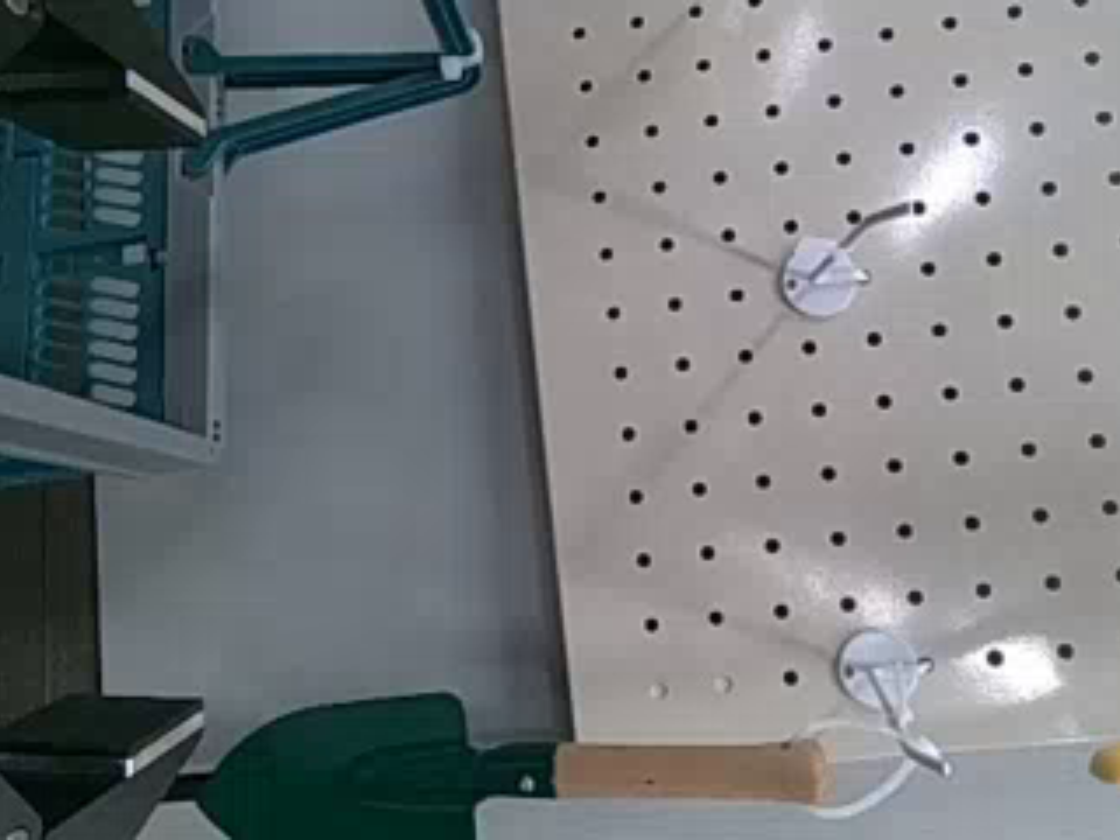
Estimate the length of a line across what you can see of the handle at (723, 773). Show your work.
Actual size: about 8.7 cm
Edges: (558, 773), (827, 773)
Apparent size = 827 - 558 = 269 px
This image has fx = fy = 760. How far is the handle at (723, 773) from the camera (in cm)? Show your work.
Depth = focal length * actual size / apparent size = 760 * 8.7 / 269 = 24.6 cm
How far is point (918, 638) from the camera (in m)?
0.328
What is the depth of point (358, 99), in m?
0.296
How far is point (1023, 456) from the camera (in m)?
0.331
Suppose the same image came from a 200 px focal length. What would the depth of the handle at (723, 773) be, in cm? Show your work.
Depth = focal length * actual size / apparent size = 200 * 8.7 / 269 = 6.5 cm
